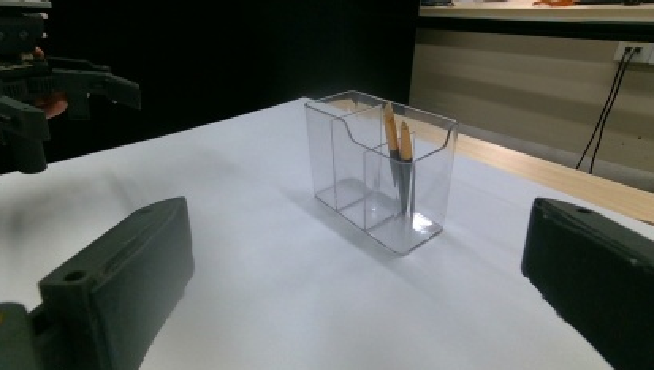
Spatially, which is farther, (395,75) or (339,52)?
(395,75)

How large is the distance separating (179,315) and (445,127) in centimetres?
23.9

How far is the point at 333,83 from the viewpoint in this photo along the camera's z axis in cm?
117.8

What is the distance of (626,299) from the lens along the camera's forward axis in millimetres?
63

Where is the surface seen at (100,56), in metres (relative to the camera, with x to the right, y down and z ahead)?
(-0.509, -0.290, 0.766)

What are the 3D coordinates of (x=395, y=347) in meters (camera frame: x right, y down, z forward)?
(0.042, 0.100, 0.210)

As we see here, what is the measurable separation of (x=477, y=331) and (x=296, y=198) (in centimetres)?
21.0

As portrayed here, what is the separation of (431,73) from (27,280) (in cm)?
160.5

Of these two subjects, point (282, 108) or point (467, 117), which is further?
point (467, 117)

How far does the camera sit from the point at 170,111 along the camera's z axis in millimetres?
898

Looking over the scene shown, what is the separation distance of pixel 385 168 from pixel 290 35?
886 millimetres

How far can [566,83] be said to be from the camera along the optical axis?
1189mm

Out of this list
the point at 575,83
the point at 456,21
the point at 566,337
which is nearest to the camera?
the point at 566,337

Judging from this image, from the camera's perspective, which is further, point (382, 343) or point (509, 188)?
point (509, 188)

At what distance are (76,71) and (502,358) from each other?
41.6cm

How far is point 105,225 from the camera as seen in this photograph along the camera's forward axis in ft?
1.121

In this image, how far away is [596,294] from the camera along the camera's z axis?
2.69 inches

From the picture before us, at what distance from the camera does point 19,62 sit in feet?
1.017

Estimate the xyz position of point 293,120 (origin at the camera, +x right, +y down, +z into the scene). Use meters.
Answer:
(-0.055, -0.106, 0.568)

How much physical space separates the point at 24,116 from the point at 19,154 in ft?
0.375

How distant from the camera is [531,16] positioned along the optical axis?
1.127 meters

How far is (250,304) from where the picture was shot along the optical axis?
0.247 metres

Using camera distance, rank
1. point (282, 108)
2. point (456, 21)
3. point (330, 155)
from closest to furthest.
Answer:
point (330, 155), point (282, 108), point (456, 21)
